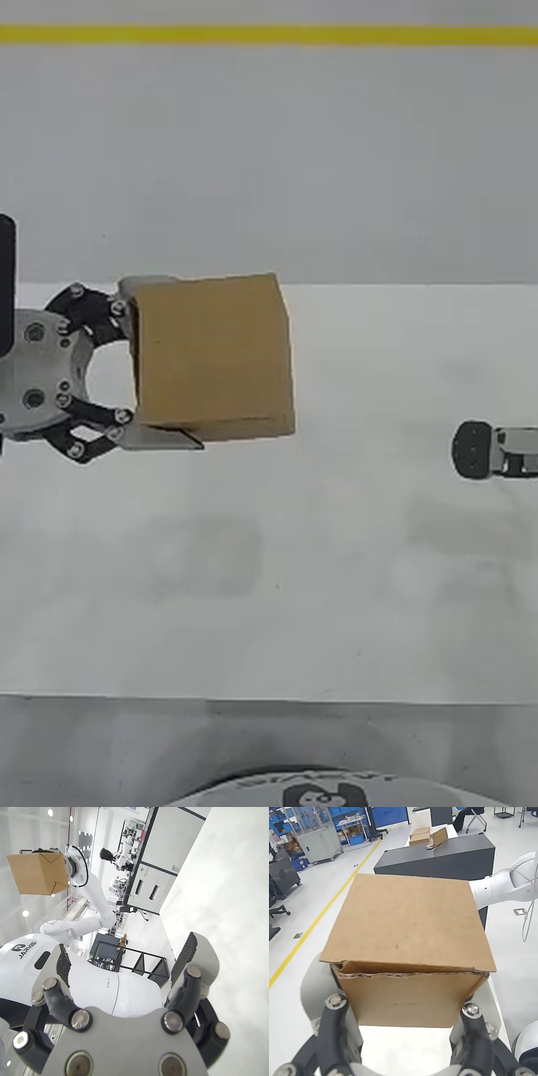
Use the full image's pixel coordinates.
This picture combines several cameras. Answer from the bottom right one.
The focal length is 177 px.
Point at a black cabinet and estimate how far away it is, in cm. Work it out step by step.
Pixel: (440, 857)
Edges: (375, 872), (494, 854)
Size in pixels = sqrt((494 - 375)^2 + (872 - 854)^2) = 120 px
Actual size: about 72.6 cm
Distance from the camera = focal length * actual size / size in pixels = 177 * 72.6 / 120 = 107.1 cm
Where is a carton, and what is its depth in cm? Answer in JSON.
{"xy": [407, 941], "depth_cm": 8.9}
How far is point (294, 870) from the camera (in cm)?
405.7
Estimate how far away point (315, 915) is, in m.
2.843
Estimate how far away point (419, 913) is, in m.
0.102
